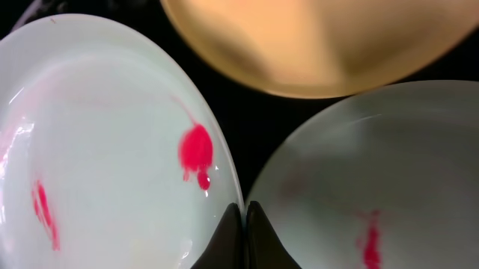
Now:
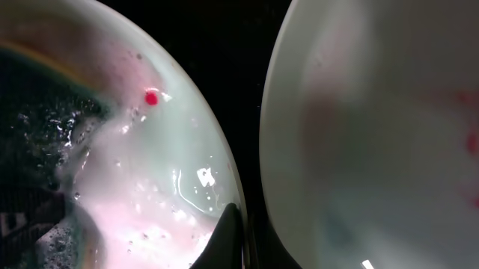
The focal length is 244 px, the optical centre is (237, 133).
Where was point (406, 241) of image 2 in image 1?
out of view
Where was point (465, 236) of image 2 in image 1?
out of view
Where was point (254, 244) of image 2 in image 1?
on the gripper
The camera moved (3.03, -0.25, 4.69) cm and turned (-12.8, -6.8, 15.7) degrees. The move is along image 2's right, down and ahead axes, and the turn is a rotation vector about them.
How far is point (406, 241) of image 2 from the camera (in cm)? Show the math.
Same point in image 1: out of view, so can't triangulate
Estimated depth ≈ 9.3 cm
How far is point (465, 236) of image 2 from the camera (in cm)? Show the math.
Same point in image 1: out of view, so can't triangulate
Estimated depth ≈ 8.8 cm
